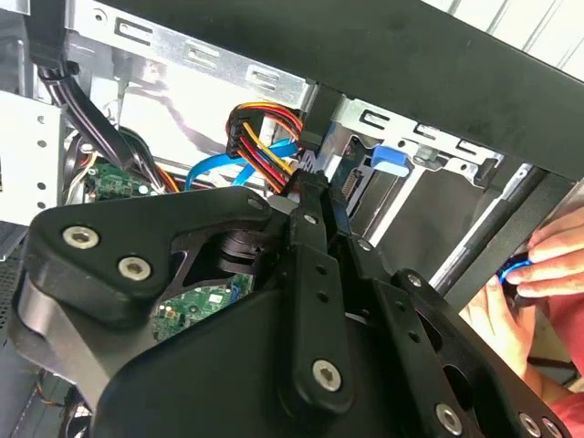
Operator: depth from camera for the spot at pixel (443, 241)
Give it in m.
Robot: around 0.211 m
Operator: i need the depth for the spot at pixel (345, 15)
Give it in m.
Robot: around 0.118 m
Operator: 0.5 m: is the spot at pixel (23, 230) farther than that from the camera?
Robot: no
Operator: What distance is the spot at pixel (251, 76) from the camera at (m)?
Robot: around 0.129 m
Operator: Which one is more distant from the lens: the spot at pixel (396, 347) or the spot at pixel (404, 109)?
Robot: the spot at pixel (404, 109)
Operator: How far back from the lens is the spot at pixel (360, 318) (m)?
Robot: around 0.093 m
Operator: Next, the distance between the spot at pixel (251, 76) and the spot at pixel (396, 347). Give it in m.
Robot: around 0.101 m
